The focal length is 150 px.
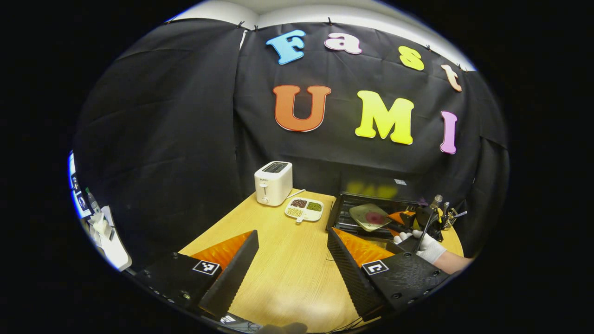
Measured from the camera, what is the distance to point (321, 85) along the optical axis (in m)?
0.642

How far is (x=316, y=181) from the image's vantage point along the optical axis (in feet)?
2.566

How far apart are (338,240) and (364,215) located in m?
0.410

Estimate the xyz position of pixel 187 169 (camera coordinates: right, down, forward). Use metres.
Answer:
(-0.520, -0.008, 0.575)

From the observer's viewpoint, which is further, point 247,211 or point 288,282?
point 247,211

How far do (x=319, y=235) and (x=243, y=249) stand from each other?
409 mm

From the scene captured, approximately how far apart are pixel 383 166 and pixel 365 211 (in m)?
0.337

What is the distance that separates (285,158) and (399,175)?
629mm

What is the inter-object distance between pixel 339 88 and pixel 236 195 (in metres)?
0.920

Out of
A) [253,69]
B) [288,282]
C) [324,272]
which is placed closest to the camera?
[288,282]

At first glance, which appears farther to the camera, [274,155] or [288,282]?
[274,155]

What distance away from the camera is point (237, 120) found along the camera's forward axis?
2.372 ft

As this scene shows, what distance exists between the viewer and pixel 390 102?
574 millimetres

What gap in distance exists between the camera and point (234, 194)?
0.850 m

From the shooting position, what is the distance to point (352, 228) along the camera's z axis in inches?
17.16

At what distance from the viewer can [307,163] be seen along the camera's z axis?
765 mm

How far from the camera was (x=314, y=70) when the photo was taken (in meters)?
0.616

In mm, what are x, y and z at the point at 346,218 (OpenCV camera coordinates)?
(177, 188, 471)

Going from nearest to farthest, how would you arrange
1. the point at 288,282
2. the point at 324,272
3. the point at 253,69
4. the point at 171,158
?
1. the point at 288,282
2. the point at 324,272
3. the point at 171,158
4. the point at 253,69

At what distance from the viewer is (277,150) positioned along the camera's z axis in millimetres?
775

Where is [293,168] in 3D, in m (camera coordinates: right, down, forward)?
(-0.009, -0.012, 0.792)

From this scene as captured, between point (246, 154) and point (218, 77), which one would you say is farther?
point (246, 154)

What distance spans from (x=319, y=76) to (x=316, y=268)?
921 mm
